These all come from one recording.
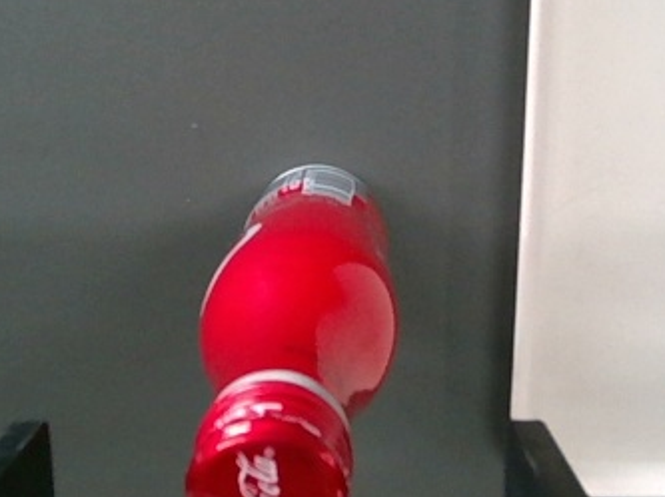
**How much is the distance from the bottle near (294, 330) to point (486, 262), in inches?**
roughly 6.2 inches

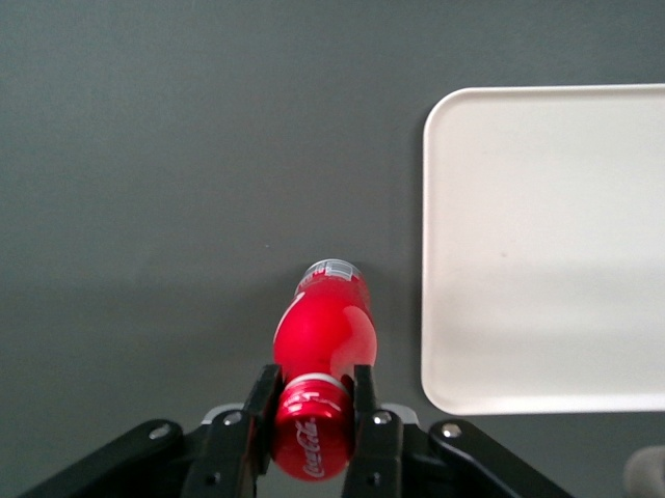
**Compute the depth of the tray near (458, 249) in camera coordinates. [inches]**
roughly 13.1 inches

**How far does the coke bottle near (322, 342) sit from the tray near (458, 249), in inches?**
roughly 7.7 inches

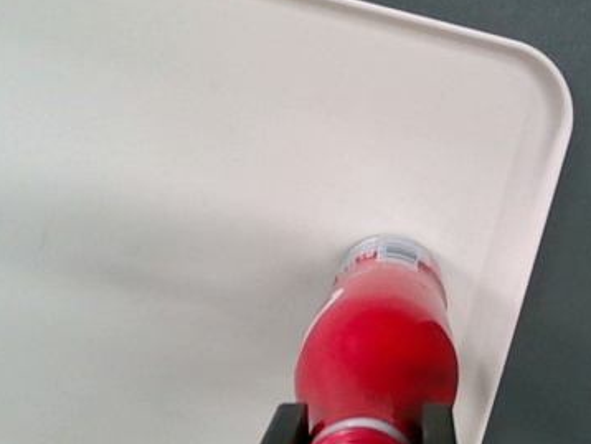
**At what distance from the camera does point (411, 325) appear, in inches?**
roughly 7.4 inches

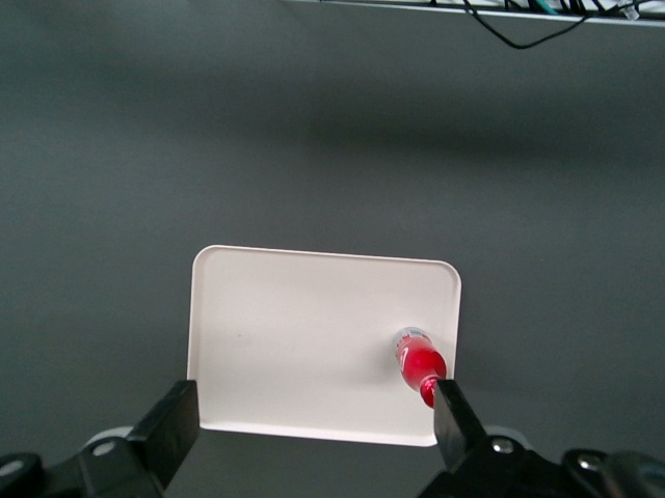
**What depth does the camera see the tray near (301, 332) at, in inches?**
roughly 22.9 inches

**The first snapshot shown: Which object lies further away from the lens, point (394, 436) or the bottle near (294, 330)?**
point (394, 436)

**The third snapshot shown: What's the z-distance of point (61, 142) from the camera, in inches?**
roughly 12.6 inches

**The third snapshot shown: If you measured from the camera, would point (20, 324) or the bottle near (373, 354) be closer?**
the bottle near (373, 354)

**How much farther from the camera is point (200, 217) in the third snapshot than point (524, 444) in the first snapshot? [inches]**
7.3 inches

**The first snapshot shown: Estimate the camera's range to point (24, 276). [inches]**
roughly 12.5 inches

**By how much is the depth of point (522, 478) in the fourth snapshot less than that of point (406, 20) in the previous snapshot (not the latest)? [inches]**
8.0 inches

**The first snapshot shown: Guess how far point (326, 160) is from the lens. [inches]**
roughly 12.0 inches

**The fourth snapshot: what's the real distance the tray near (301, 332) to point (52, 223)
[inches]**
roughly 15.9 inches

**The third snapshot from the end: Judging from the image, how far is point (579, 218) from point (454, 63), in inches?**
roughly 6.4 inches

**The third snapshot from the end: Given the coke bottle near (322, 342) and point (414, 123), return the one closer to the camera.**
the coke bottle near (322, 342)

